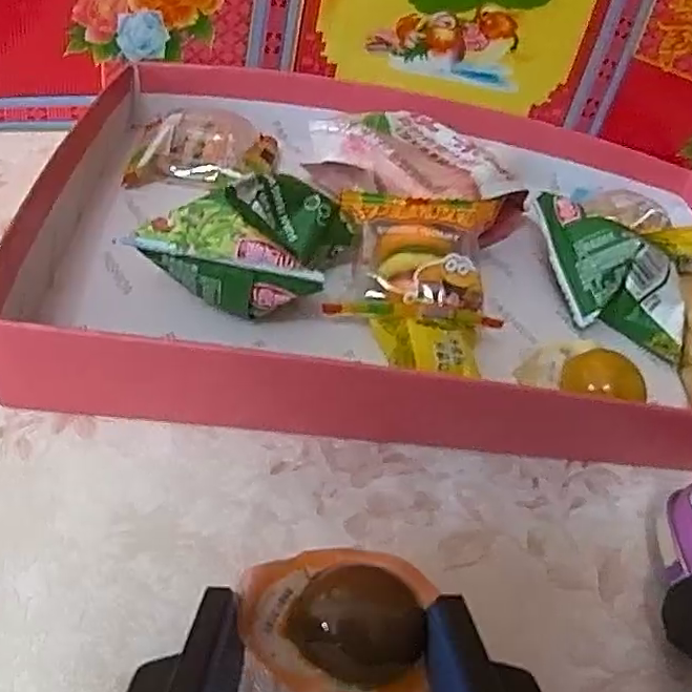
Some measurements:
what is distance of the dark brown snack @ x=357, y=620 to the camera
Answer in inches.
4.5
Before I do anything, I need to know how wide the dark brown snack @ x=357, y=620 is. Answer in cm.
2.5
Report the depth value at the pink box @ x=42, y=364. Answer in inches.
5.6
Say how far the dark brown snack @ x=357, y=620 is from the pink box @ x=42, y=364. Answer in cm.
9.5
